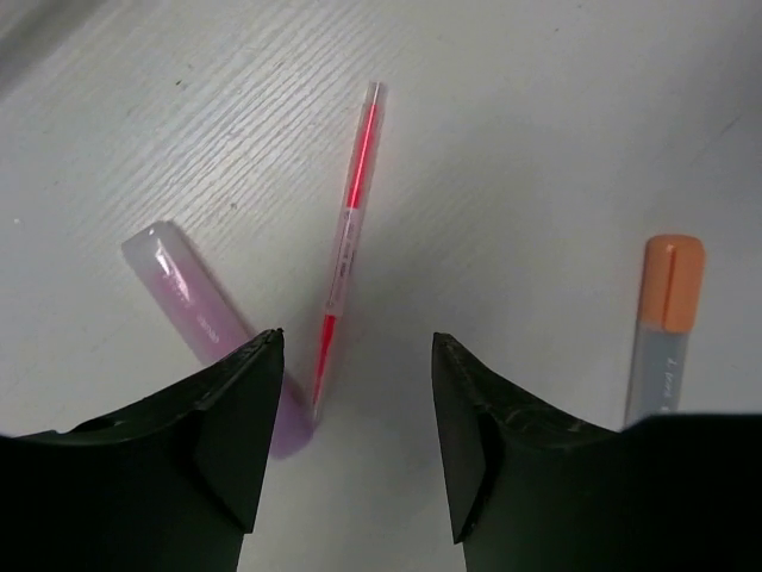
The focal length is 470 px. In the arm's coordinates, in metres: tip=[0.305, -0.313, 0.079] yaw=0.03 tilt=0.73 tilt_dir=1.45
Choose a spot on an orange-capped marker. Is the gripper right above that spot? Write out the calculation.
Orange-capped marker: pixel (664, 322)
Going straight down, the gripper lands at: (343, 303)
Gap right in the picture ≈ 0.152 m
Gap up in the picture ≈ -0.011 m
Picture right, in the arm's axes = (cos(yaw), sin(yaw)) = (cos(0.03), sin(0.03)) = (1.000, 0.030)
Picture up, in the arm's axes = (-sin(yaw), cos(yaw)) = (-0.030, 1.000)
Move = gap right · picture right + gap up · picture up = 0.152 · (1.000, 0.030) + (-0.011) · (-0.030, 1.000) = (0.152, -0.006) m
Goal = tip + move = (0.305, -0.313) + (0.152, -0.006) = (0.457, -0.319) m
Distance to move = √(0.152² + (-0.006)²) = 0.152 m
Lined up (within 0.02 m)? 0.152 ≥ 0.02, so no
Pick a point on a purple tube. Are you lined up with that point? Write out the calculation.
Purple tube: pixel (197, 304)
Going straight down, the gripper lands at: (343, 303)
Gap right in the picture ≈ -0.062 m
Gap up in the picture ≈ 0.003 m
Picture right, in the arm's axes = (cos(yaw), sin(yaw)) = (cos(0.03), sin(0.03)) = (1.000, 0.030)
Picture up, in the arm's axes = (-sin(yaw), cos(yaw)) = (-0.030, 1.000)
Move = gap right · picture right + gap up · picture up = -0.062 · (1.000, 0.030) + 0.003 · (-0.030, 1.000) = (-0.062, 0.001) m
Goal = tip + move = (0.305, -0.313) + (-0.062, 0.001) = (0.243, -0.312) m
Distance to move = √((-0.062)² + 0.001²) = 0.062 m
Lined up (within 0.02 m)? 0.062 ≥ 0.02, so no
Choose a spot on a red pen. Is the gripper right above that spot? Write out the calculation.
Red pen: pixel (351, 227)
Going straight down, the gripper lands at: (343, 303)
Gap right in the picture ≈ 0.004 m
Gap up in the picture ≈ 0.035 m
Picture right, in the arm's axes = (cos(yaw), sin(yaw)) = (cos(0.03), sin(0.03)) = (1.000, 0.030)
Picture up, in the arm's axes = (-sin(yaw), cos(yaw)) = (-0.030, 1.000)
Move = gap right · picture right + gap up · picture up = 0.004 · (1.000, 0.030) + 0.035 · (-0.030, 1.000) = (0.003, 0.035) m
Goal = tip + move = (0.305, -0.313) + (0.003, 0.035) = (0.308, -0.278) m
Distance to move = √(0.003² + 0.035²) = 0.035 m
Lined up (within 0.02 m)? 0.035 ≥ 0.02, so no
